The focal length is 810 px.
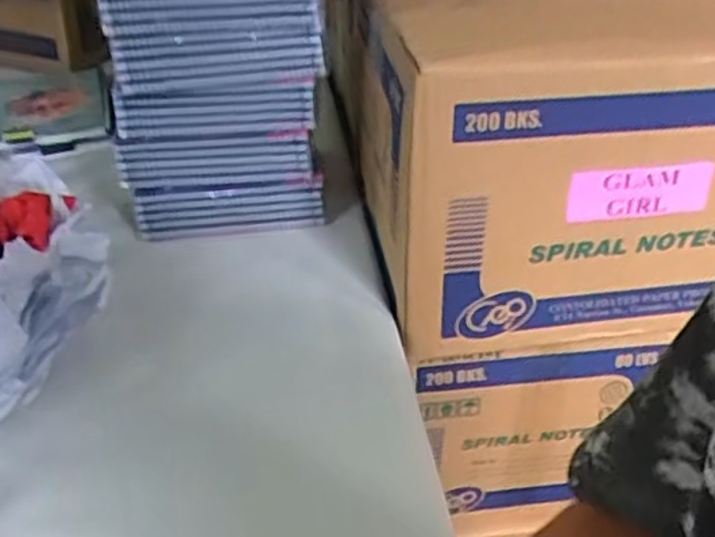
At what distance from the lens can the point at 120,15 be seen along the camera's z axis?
2.479ft

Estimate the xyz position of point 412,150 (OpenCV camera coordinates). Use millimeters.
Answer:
(44, -95, 652)

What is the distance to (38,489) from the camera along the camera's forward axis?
615mm

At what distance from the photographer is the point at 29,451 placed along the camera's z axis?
645mm

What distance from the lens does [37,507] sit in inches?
23.60

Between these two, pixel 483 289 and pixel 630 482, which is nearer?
pixel 630 482

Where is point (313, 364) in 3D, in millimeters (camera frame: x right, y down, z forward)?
(-40, 88, 744)

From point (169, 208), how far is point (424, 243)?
1.026 feet

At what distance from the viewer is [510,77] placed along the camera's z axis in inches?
25.15

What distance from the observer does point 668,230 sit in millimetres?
736

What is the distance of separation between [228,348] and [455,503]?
365 millimetres

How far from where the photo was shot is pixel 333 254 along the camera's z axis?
0.870 m

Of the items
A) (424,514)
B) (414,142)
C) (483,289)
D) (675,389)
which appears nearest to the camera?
(675,389)

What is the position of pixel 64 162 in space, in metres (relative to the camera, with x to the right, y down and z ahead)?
(-0.373, -0.135, 1.053)

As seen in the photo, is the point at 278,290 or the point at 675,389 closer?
the point at 675,389

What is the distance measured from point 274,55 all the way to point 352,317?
26.7 cm

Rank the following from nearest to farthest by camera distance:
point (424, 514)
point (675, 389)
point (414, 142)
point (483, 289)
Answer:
point (675, 389) < point (424, 514) < point (414, 142) < point (483, 289)

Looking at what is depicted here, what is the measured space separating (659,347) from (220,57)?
1.794 ft

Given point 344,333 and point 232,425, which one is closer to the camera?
point 232,425

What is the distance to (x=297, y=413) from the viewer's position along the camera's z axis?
687 mm

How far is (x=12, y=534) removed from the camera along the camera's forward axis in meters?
0.579

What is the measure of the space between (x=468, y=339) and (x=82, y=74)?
77.1cm

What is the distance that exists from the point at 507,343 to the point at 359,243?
0.649 feet
